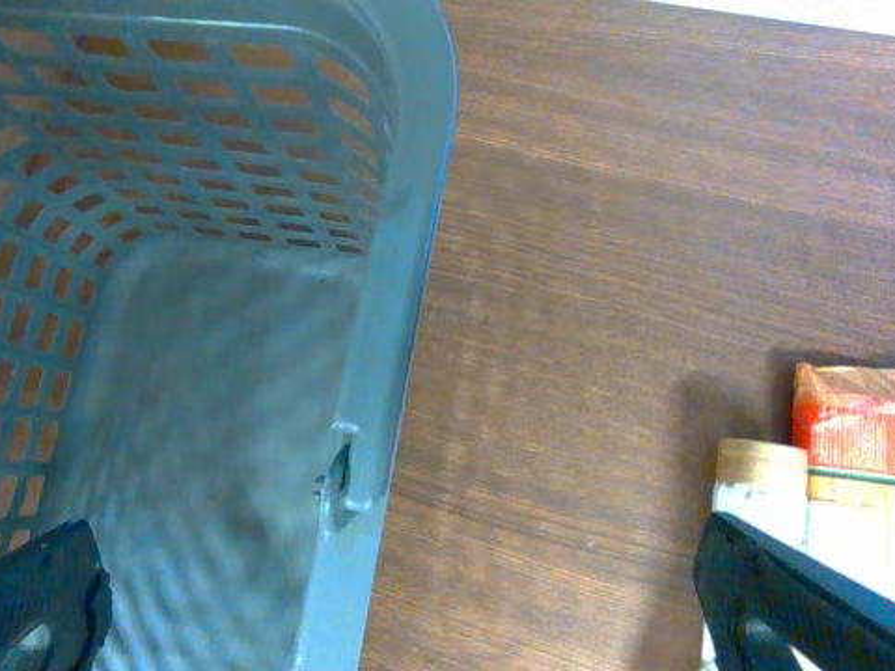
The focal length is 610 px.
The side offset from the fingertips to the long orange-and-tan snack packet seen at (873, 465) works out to 11 in to the right.
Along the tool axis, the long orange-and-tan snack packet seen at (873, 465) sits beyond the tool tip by 8 in.
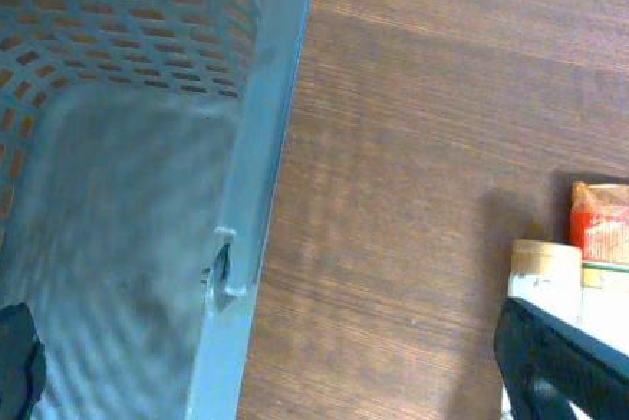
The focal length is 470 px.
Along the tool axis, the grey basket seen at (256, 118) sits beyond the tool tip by 3 in.
